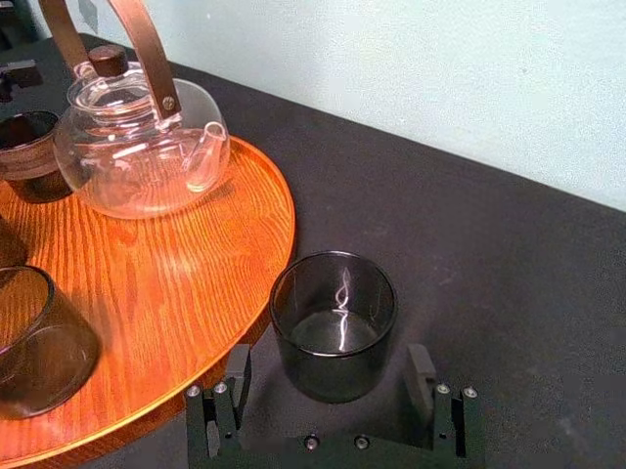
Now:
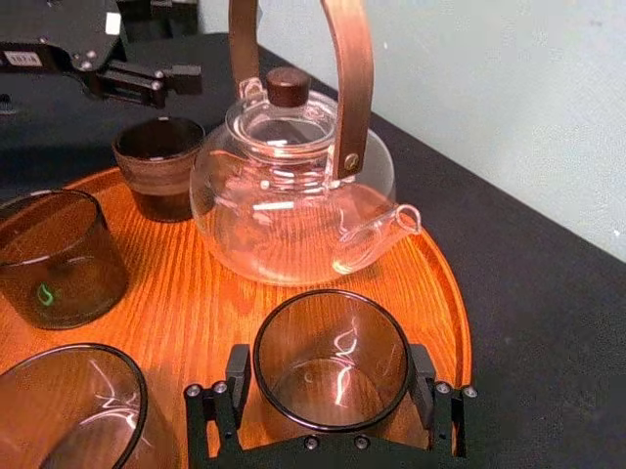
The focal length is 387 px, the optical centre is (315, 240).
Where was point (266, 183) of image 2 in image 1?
[113, 135]
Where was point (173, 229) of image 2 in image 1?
[58, 204]
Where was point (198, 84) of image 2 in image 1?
[36, 75]
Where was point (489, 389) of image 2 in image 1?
[314, 240]
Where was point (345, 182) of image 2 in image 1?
[174, 121]
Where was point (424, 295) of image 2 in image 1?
[266, 195]
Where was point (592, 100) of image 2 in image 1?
[350, 26]
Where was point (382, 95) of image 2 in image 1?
[219, 59]
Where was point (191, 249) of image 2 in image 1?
[77, 214]
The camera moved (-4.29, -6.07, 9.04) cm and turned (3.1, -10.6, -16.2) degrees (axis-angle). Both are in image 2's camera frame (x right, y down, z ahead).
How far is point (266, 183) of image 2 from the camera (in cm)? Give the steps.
In image 1: (113, 135)
Lens distortion: small
Without the rotation = (113, 135) rotated by (-3.1, 10.6, 16.2) degrees = (229, 125)
Shift in y = 125 - 183 = -58 px
Pixels from centre = 125 - 240 = -115 px
Depth = (focal length * move down - pixels from centre * move ahead) / shift = (387 * (-6.07) - (-115) * 9.04) / (-58) = (-2349.09 - (-1039.6)) / (-58) = -1309.49 / (-58) = 22.6 cm
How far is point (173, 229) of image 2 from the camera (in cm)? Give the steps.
In image 1: (58, 204)
Lens distortion: small
Without the rotation = (58, 204) rotated by (-3.1, 10.6, 16.2) degrees = (166, 173)
Shift in y = 173 - 229 = -56 px
Pixels from centre = 173 - 240 = -67 px
Depth = (focal length * move down - pixels from centre * move ahead) / shift = (387 * (-6.07) - (-67) * 9.04) / (-56) = (-2349.09 - (-605.68)) / (-56) = -1743.41 / (-56) = 31.1 cm
